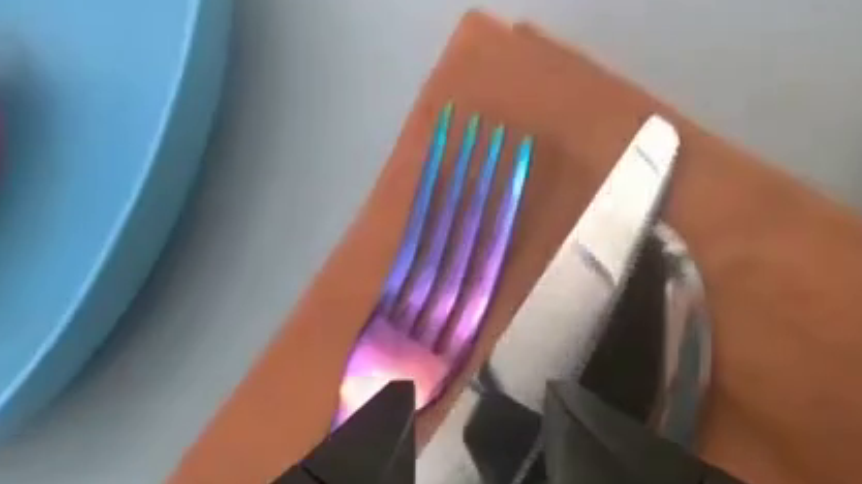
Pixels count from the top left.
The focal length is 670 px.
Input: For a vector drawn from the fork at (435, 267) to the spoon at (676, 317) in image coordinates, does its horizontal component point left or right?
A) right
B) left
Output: A
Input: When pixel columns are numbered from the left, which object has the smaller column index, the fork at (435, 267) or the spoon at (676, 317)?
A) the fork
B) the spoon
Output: A
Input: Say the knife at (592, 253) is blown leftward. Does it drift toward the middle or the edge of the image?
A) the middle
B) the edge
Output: A
